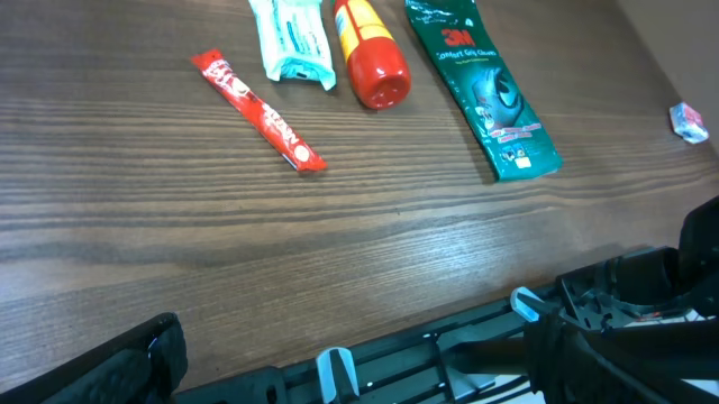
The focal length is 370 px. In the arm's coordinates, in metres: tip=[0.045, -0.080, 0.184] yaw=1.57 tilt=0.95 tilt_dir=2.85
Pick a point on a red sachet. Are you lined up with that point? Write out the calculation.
Red sachet: pixel (263, 117)
Where the gripper would land if lowered vertically: (252, 356)
Offset right in the image ~ -0.019 m (measured parallel to the ground, though from here the point appears right of the landing spot)
Offset up in the image ~ 0.199 m
Image right, in the arm's axes = (cos(yaw), sin(yaw)) = (cos(1.57), sin(1.57)) = (0.001, 1.000)
Image up, in the arm's axes = (-sin(yaw), cos(yaw)) = (-1.000, 0.001)
Move = offset right * image right + offset up * image up = -0.019 * (0.001, 1.000) + 0.199 * (-1.000, 0.001) = (-0.199, -0.019) m
Target = tip + move = (0.045, -0.080) + (-0.199, -0.019) = (-0.154, -0.099) m
Length of the move = sqrt((-0.199)**2 + (-0.019)**2) = 0.200 m
Lined up (within 0.02 m)? 0.200 >= 0.02, so no
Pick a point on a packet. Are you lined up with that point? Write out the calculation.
Packet: pixel (293, 38)
Where the gripper would land if lowered vertically: (252, 356)
Offset right in the image ~ -0.003 m
Offset up in the image ~ 0.287 m
Image right, in the arm's axes = (cos(yaw), sin(yaw)) = (cos(1.57), sin(1.57)) = (0.001, 1.000)
Image up, in the arm's axes = (-sin(yaw), cos(yaw)) = (-1.000, 0.001)
Move = offset right * image right + offset up * image up = -0.003 * (0.001, 1.000) + 0.287 * (-1.000, 0.001) = (-0.287, -0.003) m
Target = tip + move = (0.045, -0.080) + (-0.287, -0.003) = (-0.242, -0.083) m
Length of the move = sqrt((-0.287)**2 + (-0.003)**2) = 0.287 m
Lined up (within 0.02 m)? 0.287 >= 0.02, so no
